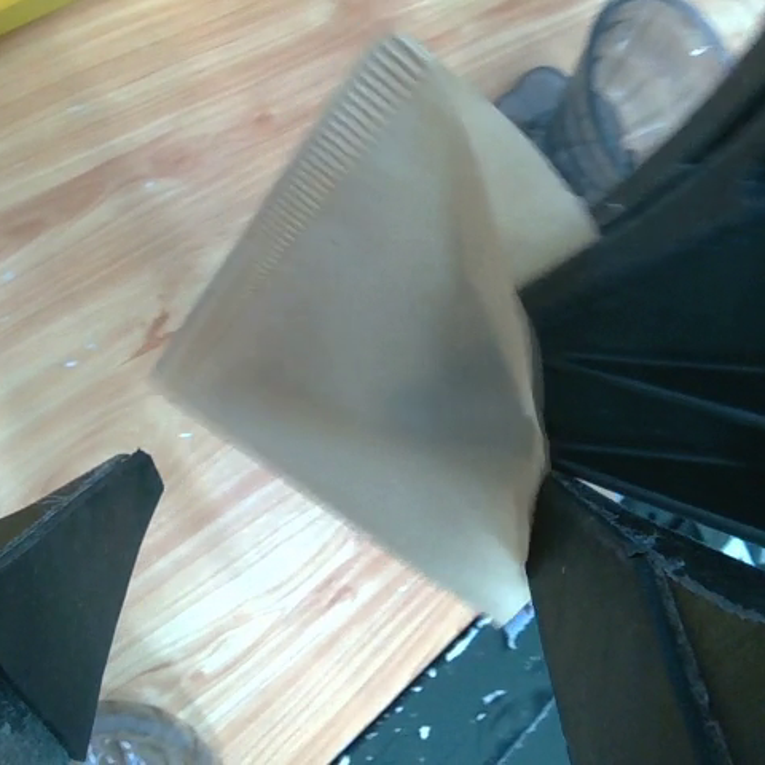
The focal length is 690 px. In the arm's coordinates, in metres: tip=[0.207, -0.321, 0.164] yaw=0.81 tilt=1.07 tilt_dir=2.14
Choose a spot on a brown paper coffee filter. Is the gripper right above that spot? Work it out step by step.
Brown paper coffee filter: at (348, 357)
Spot straight below the gripper: (328, 469)
Gap right in the image: about -0.007 m (measured in the arm's xy plane; from this camera angle, the point appears right of the landing spot)
Gap up in the image: about 0.021 m
Image right, in the arm's axes = (cos(yaw), sin(yaw)) = (cos(0.81), sin(0.81)) = (0.689, 0.724)
Image up, in the arm's axes = (-sin(yaw), cos(yaw)) = (-0.724, 0.689)
Move = gap right * image right + gap up * image up = -0.007 * (0.689, 0.724) + 0.021 * (-0.724, 0.689) = (-0.020, 0.009) m
Goal = tip + move = (0.207, -0.321) + (-0.020, 0.009) = (0.187, -0.312) m
Length of the move = sqrt((-0.020)^2 + 0.009^2) = 0.022 m
Lined up (within 0.02 m)? 0.022 >= 0.02, so no
